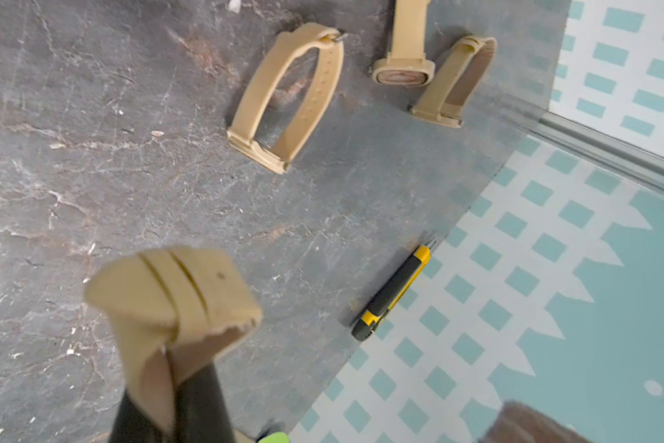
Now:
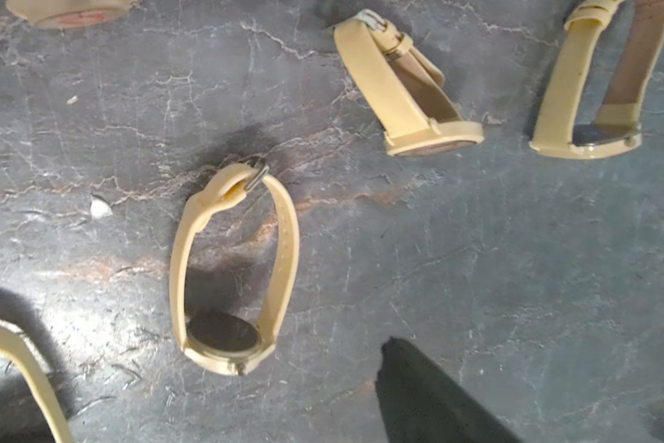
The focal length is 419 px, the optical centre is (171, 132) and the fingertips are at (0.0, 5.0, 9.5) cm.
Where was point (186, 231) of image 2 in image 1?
[286, 53]
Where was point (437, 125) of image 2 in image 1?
[425, 59]
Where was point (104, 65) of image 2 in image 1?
out of view
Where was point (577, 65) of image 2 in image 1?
[455, 69]
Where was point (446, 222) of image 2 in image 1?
[358, 138]
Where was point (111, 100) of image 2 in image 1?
out of view
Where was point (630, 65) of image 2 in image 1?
[464, 85]
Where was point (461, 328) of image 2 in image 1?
[326, 214]
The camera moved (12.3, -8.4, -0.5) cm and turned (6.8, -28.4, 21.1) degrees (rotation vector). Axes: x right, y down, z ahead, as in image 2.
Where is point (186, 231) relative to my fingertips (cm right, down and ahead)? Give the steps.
Match in image 1: (286, 53)
Lens distortion: small
With the camera's turn undone = (286, 53) rotated by (-6.8, 28.4, -21.1) degrees = (515, -3)
Disparity in x = 515 - 186 = 329 px
Pixels from centre = 515 - 171 = 344 px
Depth = (focal length × move right - pixels from centre × move ahead) / disparity = (419 × 12.3 - 344 × (-0.5)) / 329 = (5153.7 - (-172)) / 329 = 5325.7 / 329 = 16.2 cm
Right of the camera ≈ 0.6 cm
Down from the camera ≈ 3.6 cm
From the fingertips = (right, down, depth) - fingertips = (0.6, 3.6, 16.2) - (0.0, 5.0, 9.5) = (0.6, -1.4, 6.7) cm
Is that point where the fingertips would close? no
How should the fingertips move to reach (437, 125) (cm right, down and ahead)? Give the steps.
Match in image 1: (425, 59)
Lens distortion: small
With the camera's turn undone = (425, 59) rotated by (-6.8, 28.4, -21.1) degrees = (775, -107)
Disparity in x = 775 - 437 = 338 px
Pixels from centre = 775 - 171 = 604 px
Depth = (focal length × move right - pixels from centre × move ahead) / disparity = (419 × 12.3 - 604 × (-0.5)) / 338 = (5153.7 - (-302)) / 338 = 5455.7 / 338 = 16.1 cm
Right of the camera = (x - centre x) × depth / focal length = (437 - 171) × 16.1 / 419 = 10.2 cm
Down from the camera = (y - centre y) × depth / focal length = (125 - 132) × 16.1 / 419 = -0.3 cm
From the fingertips = (right, down, depth) - fingertips = (10.2, -0.3, 16.1) - (0.0, 5.0, 9.5) = (10.2, -5.3, 6.6) cm
Is that point where the fingertips would close? no
